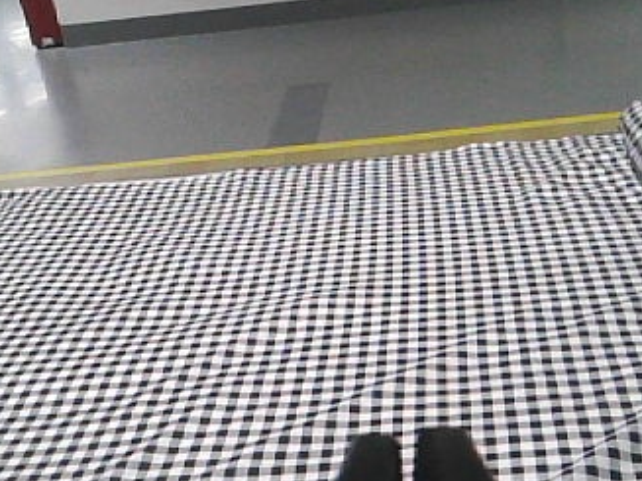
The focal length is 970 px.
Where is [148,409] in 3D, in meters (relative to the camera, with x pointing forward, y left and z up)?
(0.956, 0.166, -0.164)

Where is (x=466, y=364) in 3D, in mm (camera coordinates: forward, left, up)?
(929, -140, -120)

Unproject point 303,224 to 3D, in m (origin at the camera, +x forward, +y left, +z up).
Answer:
(1.326, 0.024, 0.021)

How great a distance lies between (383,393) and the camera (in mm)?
912

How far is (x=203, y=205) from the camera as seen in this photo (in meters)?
1.454

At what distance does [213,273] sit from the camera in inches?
48.26

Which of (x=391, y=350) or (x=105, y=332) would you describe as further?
(x=105, y=332)

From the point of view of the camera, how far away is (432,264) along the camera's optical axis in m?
1.144

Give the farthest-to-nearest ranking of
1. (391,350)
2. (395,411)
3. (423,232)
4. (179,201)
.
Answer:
(179,201) > (423,232) > (391,350) > (395,411)

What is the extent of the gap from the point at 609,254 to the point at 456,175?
345 millimetres

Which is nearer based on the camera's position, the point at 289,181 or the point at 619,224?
the point at 619,224

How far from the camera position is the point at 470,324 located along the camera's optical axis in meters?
1.001

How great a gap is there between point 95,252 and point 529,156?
641mm

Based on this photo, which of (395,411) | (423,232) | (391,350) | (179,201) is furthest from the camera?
(179,201)

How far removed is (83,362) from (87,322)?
98 millimetres

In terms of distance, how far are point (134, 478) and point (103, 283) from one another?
1.423 feet

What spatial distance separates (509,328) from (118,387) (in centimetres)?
40.1

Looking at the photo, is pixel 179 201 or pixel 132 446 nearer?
pixel 132 446

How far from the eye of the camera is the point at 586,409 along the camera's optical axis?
83.4 cm

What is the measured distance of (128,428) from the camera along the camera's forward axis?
0.930 metres

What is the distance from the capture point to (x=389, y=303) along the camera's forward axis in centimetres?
107.1

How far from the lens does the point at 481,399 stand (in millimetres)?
873

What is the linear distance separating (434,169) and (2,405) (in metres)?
0.700
